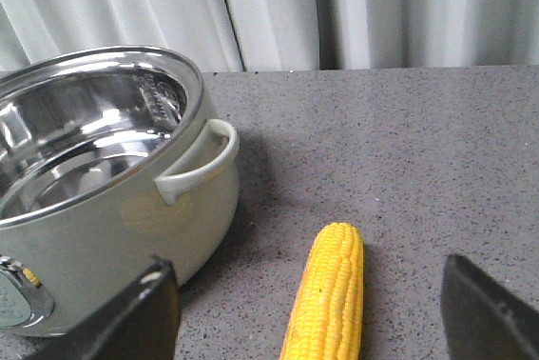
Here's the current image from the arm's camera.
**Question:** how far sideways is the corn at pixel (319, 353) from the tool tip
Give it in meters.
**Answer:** Right: 0.008 m.

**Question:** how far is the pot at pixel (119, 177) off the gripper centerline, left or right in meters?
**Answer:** Left: 0.116 m.

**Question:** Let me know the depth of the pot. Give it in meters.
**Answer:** 0.293 m.

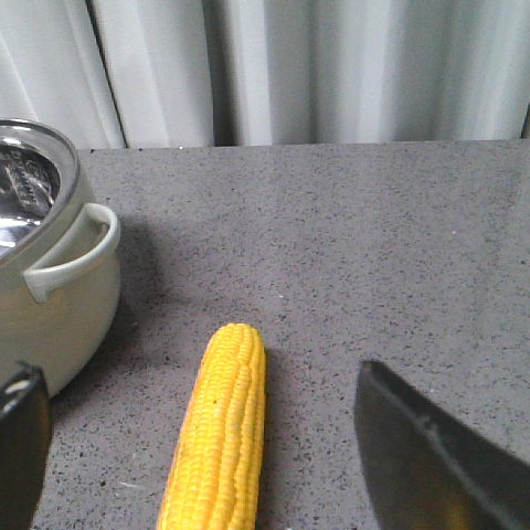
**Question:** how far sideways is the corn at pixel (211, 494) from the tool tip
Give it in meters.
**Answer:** Right: 0.007 m.

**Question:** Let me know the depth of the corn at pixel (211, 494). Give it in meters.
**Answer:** 0.272 m.

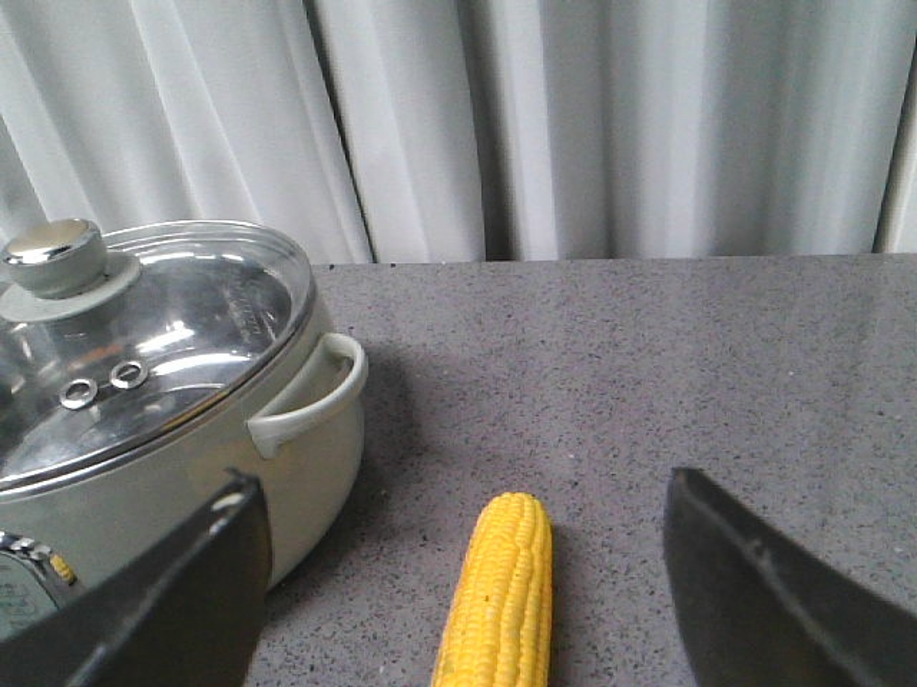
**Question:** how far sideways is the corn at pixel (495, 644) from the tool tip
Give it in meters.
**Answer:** Right: 0.014 m.

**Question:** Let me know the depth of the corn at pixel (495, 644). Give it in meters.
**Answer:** 0.297 m.

